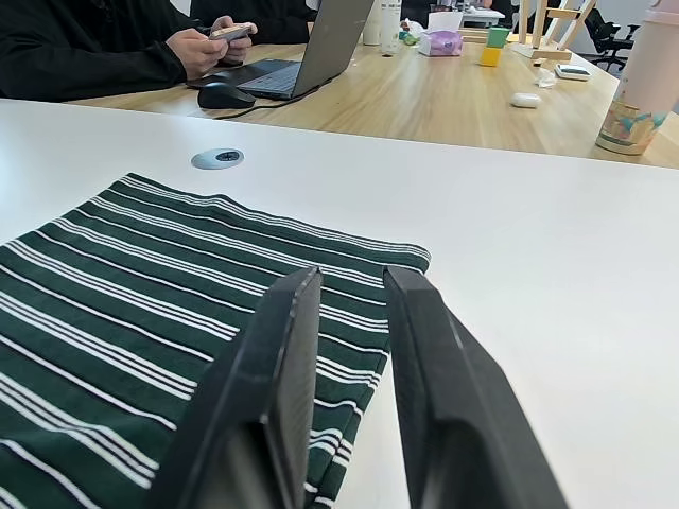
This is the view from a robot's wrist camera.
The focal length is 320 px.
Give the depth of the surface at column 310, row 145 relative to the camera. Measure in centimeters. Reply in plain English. Relative to the camera, the surface at column 310, row 145 sits at a depth of 42.0 cm.
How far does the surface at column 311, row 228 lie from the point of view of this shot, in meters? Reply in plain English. Measured from the camera, the surface at column 311, row 228 is 0.279 m away.
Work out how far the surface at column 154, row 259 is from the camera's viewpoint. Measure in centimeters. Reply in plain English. The range from the camera to the surface at column 154, row 259 is 24.6 cm.
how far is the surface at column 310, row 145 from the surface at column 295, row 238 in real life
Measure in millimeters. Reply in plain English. A string stretched from the surface at column 295, row 238 to the surface at column 310, row 145 would measure 202 mm.
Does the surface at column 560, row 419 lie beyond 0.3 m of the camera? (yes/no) No
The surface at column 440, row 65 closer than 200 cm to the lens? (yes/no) Yes
